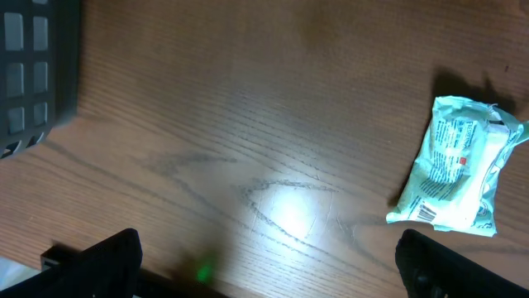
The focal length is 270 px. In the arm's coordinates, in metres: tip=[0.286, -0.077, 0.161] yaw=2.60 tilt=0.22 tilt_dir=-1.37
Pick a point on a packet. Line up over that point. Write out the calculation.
Packet: pixel (474, 132)
Going straight down, the gripper lands at: (292, 132)
Error right in the picture ≈ 0.139 m
Error up in the picture ≈ 0.016 m
Picture right, in the arm's axes = (cos(yaw), sin(yaw)) = (cos(2.60), sin(2.60)) = (-0.857, 0.516)
Picture up, in the arm's axes = (-sin(yaw), cos(yaw)) = (-0.516, -0.857)
Move = error right × picture right + error up × picture up = 0.139 × (-0.857, 0.516) + 0.016 × (-0.516, -0.857) = (-0.127, 0.058) m
New position = tip + move = (0.286, -0.077) + (-0.127, 0.058) = (0.159, -0.019) m
Length of the move = √((-0.127)² + 0.058²) = 0.140 m
Lined up to begin with (within 0.02 m)? 0.140 ≥ 0.02, so no
